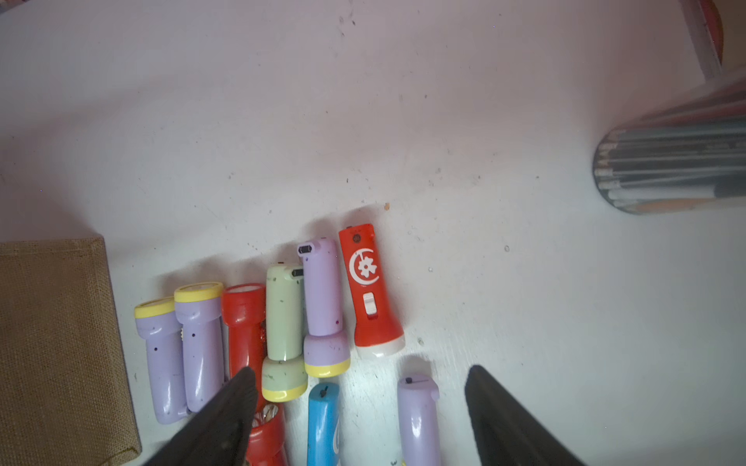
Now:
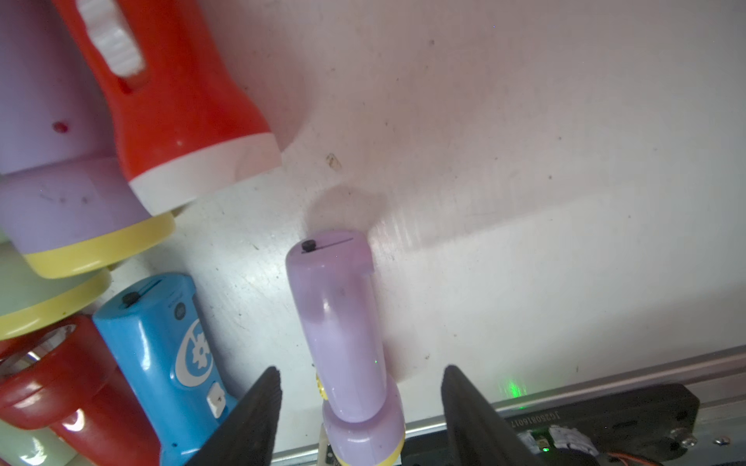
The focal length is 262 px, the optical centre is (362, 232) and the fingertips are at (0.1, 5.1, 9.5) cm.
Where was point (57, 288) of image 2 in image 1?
[299, 383]
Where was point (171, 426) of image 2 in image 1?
out of view
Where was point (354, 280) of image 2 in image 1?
[430, 401]
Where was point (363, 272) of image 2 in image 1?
[435, 398]
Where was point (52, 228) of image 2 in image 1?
[325, 358]
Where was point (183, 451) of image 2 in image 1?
out of view
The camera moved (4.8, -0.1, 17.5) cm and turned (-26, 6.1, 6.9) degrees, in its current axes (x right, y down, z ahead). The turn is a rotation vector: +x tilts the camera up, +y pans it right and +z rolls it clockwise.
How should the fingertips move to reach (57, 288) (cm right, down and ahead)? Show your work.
Same point in image 1: (299, 383)
Lens distortion: small
Corrected for the turn = (299, 383) rotated by (26, -6.1, -6.9) degrees = (289, 259)
Disparity in x = 289 - 57 = 232 px
Pixels from centre = 289 - 362 = -73 px
Depth = (focal length * move right - pixels from centre * move ahead) / disparity = (262 * 4.8 - (-73) * 17.5) / 232 = (1257.6 - (-1277.5)) / 232 = 2535.1 / 232 = 10.9 cm
Right of the camera = (x - centre x) * depth / focal length = (57 - 362) * 10.9 / 262 = -12.7 cm
Down from the camera = (y - centre y) * depth / focal length = (288 - 232) * 10.9 / 262 = 2.3 cm
From the fingertips = (right, down, depth) - fingertips = (-12.7, 2.3, 10.9) - (0.1, 5.1, 9.5) = (-12.8, -2.8, 1.4) cm
Would the fingertips close on that exact spot? no
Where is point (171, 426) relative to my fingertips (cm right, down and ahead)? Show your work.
Same point in image 1: out of view, so can't triangulate
Estimated depth: about 13.5 cm
Right of the camera: about -9.8 cm
Down from the camera: about 9.4 cm
From the fingertips = (right, down, depth) - fingertips = (-9.8, 9.4, 13.5) - (0.1, 5.1, 9.5) = (-9.9, 4.3, 4.0) cm
Would the fingertips close on that exact spot? no
